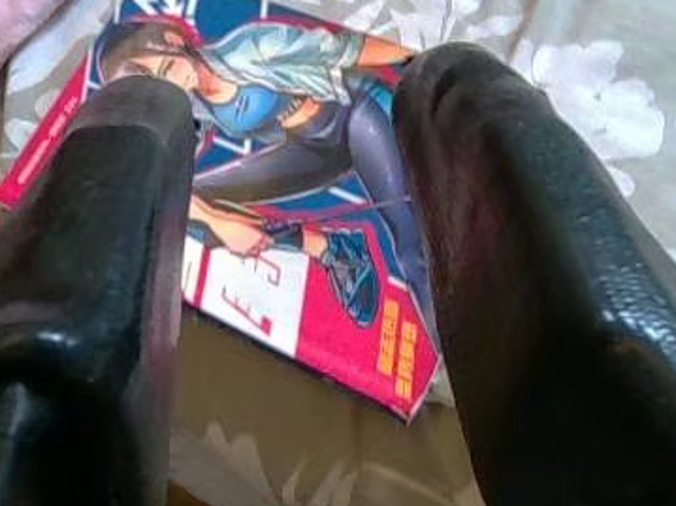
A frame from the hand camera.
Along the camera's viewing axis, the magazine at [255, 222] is 31.7 cm out.
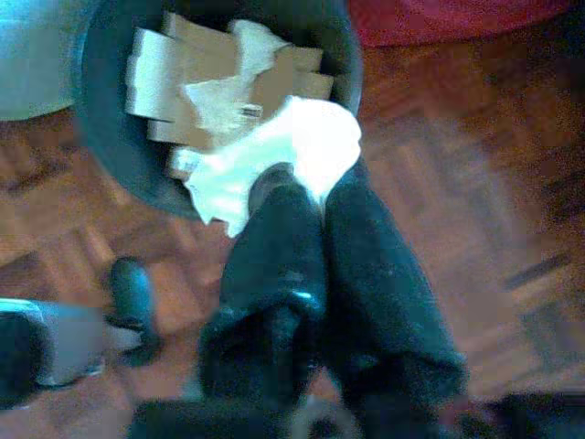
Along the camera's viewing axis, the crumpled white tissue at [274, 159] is 9.0 cm out.
